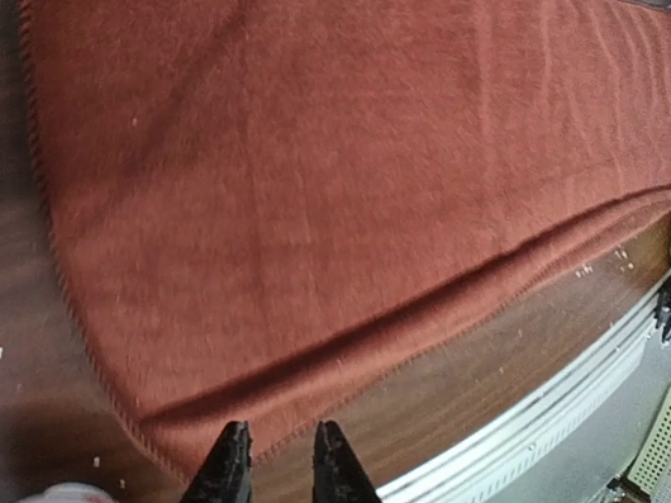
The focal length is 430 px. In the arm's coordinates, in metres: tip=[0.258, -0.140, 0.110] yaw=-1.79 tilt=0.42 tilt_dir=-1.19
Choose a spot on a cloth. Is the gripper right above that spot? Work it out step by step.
Cloth: at (318, 147)
Where the gripper would land: (200, 295)
Offset right in the picture ~ 0.057 m
Offset up in the picture ~ 0.066 m
Picture right, in the arm's axes = (cos(yaw), sin(yaw)) = (cos(-1.79), sin(-1.79)) = (-0.217, -0.976)
Picture up, in the arm's axes = (-sin(yaw), cos(yaw)) = (0.976, -0.217)
Move = offset right * picture right + offset up * picture up = 0.057 * (-0.217, -0.976) + 0.066 * (0.976, -0.217) = (0.052, -0.070) m
New position = tip + move = (0.258, -0.140) + (0.052, -0.070) = (0.310, -0.210) m
Length of the move = sqrt(0.052**2 + (-0.070)**2) = 0.087 m
Lined up (within 0.02 m)? 0.087 >= 0.02, so no
